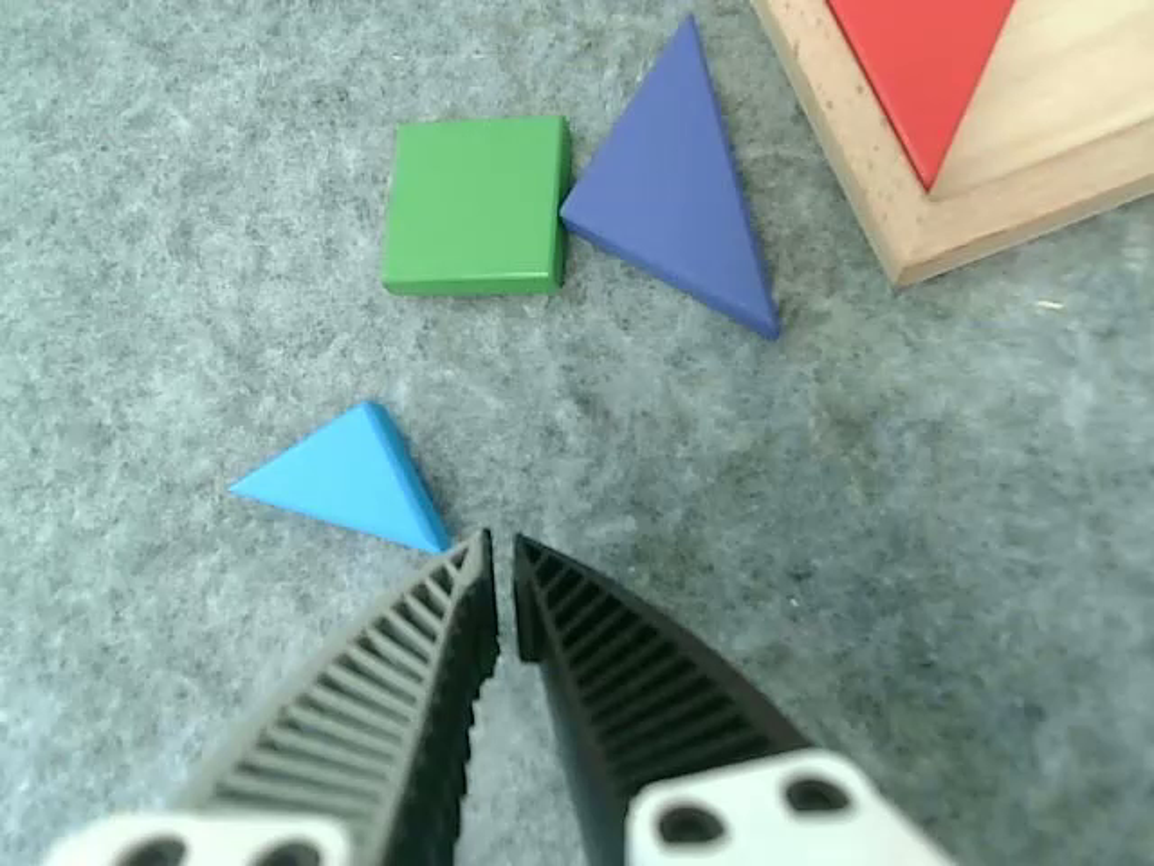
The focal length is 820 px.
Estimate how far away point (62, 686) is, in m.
0.160
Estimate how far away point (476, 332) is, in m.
0.161
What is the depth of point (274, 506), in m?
0.160
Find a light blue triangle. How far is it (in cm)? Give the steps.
Pixel: (345, 477)
Edge pixels: (337, 524), (373, 403)
Span in pixels = √((373 - 337)² + (524 - 403)²) = 126 px
Actual span ≈ 2.3 cm
Depth = focal length × actual span / span in pixels = 820 × 2.3 / 126 = 15.0 cm
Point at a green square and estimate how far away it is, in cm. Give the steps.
Pixel: (473, 202)
Edge pixels: (476, 119), (476, 294)
Span in pixels = 294 - 119 = 175 px
Actual span ≈ 3.6 cm
Depth = focal length × actual span / span in pixels = 820 × 3.6 / 175 = 16.9 cm
